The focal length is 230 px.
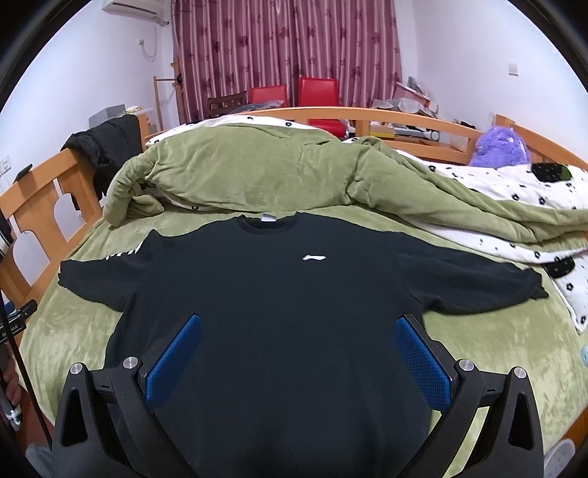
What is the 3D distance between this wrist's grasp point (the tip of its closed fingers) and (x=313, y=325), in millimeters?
238

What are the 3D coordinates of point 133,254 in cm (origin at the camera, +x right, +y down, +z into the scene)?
(-46.5, 1.1, 51.4)

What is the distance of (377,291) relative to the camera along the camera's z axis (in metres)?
0.393

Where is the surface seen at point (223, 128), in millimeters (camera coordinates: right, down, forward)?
(-271, -438, 697)

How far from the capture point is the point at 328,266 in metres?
0.455

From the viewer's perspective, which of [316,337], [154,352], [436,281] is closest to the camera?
[154,352]

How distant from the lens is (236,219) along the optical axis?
601mm

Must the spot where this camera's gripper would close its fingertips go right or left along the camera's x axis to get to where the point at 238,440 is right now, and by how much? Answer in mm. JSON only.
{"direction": "left", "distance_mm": 78}

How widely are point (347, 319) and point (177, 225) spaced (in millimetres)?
570

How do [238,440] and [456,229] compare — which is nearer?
[238,440]

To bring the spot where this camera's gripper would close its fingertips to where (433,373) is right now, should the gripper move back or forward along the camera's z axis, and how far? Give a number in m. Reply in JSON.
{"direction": "back", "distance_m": 0.062}

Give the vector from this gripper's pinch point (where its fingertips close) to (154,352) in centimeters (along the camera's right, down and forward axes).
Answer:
(-5.9, 0.5, -5.8)

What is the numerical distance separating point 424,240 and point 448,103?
1.700m

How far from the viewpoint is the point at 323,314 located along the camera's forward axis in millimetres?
367

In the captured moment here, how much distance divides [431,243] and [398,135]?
149.4 cm

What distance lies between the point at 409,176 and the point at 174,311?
66.2cm

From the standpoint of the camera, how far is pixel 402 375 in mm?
261

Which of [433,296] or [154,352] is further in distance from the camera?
[433,296]

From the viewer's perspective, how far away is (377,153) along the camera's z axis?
0.612m

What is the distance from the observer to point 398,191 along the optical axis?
1.797 ft

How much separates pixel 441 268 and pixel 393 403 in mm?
298

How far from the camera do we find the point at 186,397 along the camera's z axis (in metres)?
0.248

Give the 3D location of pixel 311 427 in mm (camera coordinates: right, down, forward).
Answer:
(16, 223, 222)

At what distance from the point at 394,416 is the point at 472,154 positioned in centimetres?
129.3

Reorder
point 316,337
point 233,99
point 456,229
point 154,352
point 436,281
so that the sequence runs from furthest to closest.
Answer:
point 233,99 → point 456,229 → point 436,281 → point 316,337 → point 154,352

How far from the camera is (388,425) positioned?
0.206 m

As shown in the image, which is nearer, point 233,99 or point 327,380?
point 327,380
